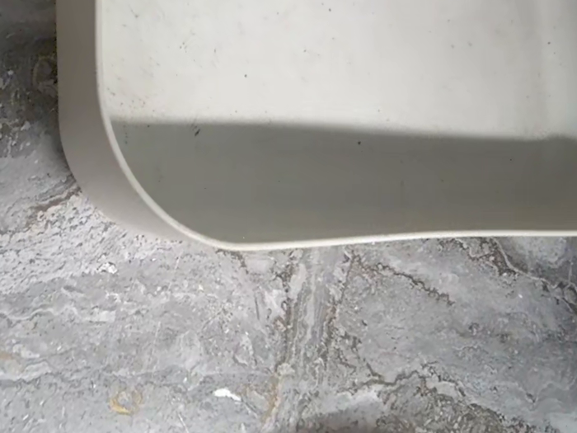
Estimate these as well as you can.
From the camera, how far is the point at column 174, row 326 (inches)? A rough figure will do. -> Approx. 10 in
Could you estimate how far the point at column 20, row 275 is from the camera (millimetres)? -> Approx. 208 mm
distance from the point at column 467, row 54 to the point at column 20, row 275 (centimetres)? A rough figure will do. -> Approx. 29 cm
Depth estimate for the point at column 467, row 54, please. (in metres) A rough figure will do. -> Approx. 0.38 m
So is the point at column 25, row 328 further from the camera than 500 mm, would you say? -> No
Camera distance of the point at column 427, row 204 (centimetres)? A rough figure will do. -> Approx. 35 cm
